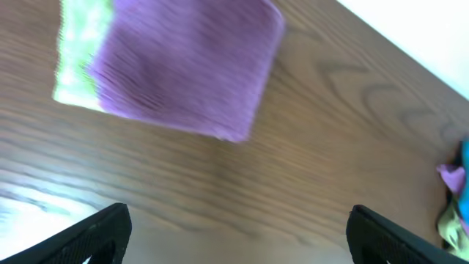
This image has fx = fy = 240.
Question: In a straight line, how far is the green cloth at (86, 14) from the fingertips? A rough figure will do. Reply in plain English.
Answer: About 20 cm from the green cloth at (86, 14).

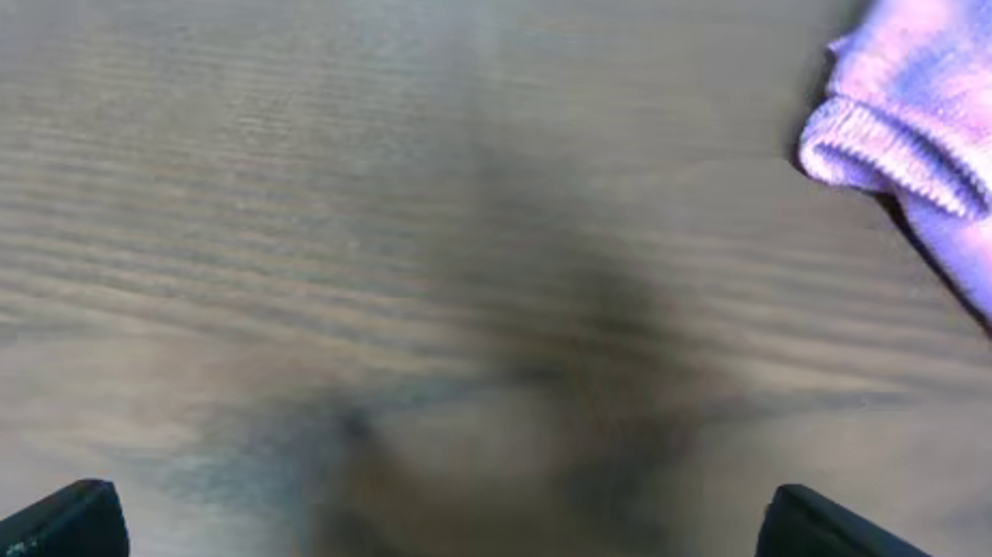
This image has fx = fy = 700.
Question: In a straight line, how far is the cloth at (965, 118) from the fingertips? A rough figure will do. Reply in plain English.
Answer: About 21 cm from the cloth.

